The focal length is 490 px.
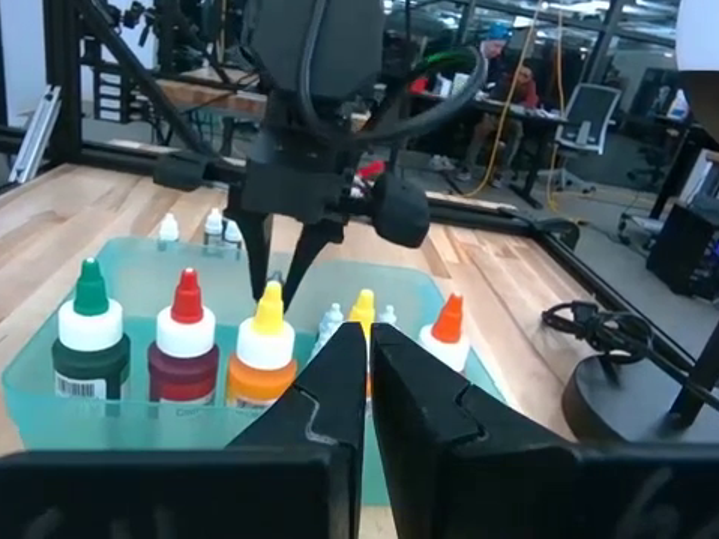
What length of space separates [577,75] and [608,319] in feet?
12.15

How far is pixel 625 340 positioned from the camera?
0.42m

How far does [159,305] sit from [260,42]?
232 millimetres

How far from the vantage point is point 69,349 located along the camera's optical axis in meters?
0.21

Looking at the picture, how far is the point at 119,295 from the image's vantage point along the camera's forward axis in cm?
36.6

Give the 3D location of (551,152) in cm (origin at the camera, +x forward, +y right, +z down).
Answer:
(374.2, 143.7, -88.0)

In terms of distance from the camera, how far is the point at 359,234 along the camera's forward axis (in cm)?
65.2

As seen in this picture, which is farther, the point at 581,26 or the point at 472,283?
the point at 581,26

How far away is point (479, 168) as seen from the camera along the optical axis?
3825 mm

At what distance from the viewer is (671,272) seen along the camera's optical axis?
2.93 m

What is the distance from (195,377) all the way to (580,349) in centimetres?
39.0

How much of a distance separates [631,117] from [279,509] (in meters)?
4.65

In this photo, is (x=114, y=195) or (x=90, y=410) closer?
(x=90, y=410)

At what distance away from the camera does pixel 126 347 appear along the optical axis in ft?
0.74

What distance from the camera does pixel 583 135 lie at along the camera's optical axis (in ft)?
11.98

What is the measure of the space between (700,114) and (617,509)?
32.9cm

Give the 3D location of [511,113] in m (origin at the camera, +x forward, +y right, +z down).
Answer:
(3.499, 1.064, -1.102)

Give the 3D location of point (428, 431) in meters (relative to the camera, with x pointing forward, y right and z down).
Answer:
(0.068, 0.009, 0.022)

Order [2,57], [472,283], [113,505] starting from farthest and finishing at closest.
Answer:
[2,57], [472,283], [113,505]

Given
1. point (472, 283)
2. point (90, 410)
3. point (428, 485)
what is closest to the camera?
point (428, 485)

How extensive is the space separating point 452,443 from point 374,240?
0.58m

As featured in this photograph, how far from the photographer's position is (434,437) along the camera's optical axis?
6.6 cm
